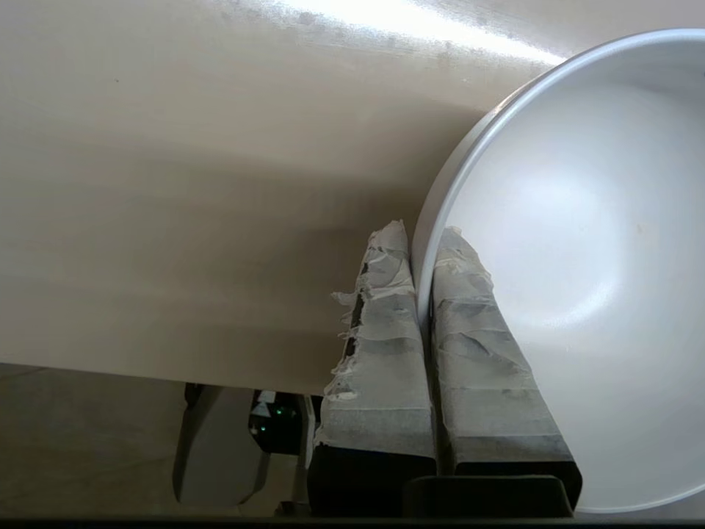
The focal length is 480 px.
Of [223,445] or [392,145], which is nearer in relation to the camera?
[392,145]

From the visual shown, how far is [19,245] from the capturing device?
19.0 centimetres

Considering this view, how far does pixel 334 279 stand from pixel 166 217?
72mm

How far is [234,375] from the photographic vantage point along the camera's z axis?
0.703ft

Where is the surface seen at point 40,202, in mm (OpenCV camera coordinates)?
(-118, -24, 187)

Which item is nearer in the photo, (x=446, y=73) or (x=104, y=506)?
(x=446, y=73)

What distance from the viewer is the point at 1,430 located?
122.3 cm

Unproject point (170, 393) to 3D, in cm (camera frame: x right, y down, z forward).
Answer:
(-46.3, 32.8, 123.5)

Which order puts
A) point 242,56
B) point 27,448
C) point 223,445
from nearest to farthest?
point 242,56, point 223,445, point 27,448

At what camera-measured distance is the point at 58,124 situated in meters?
0.180

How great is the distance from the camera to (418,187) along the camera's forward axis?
0.663ft

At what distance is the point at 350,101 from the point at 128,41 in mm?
82

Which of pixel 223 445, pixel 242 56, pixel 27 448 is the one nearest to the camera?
pixel 242 56

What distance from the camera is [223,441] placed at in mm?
1000

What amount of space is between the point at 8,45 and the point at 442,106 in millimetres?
157

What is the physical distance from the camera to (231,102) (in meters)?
0.185

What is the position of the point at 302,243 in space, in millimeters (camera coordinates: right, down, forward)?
(-21, -9, 205)

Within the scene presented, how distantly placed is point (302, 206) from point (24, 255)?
0.359 feet

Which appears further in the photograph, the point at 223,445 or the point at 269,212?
the point at 223,445

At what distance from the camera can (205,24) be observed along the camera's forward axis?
0.577 ft

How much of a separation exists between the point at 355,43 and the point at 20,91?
121mm

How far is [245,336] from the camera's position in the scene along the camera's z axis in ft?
0.696

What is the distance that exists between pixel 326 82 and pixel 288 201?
0.049m
